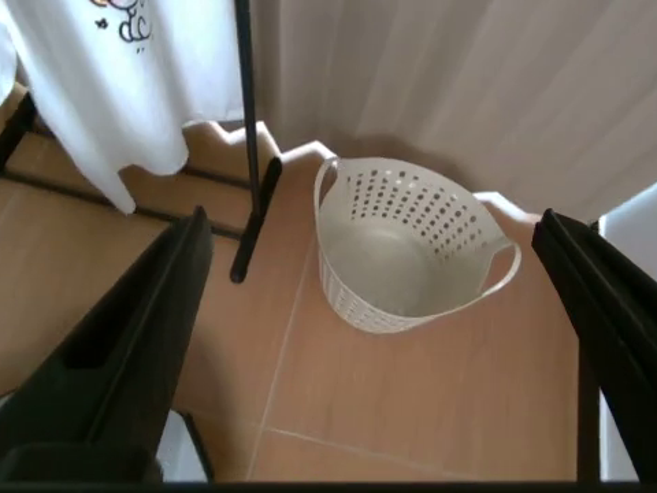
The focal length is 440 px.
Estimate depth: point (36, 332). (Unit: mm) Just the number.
1090
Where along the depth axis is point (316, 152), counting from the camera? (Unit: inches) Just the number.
54.3
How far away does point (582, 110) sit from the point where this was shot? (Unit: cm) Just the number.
95.0
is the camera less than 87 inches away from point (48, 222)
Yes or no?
yes
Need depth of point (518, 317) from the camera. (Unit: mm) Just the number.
1270
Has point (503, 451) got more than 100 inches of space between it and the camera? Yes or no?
no
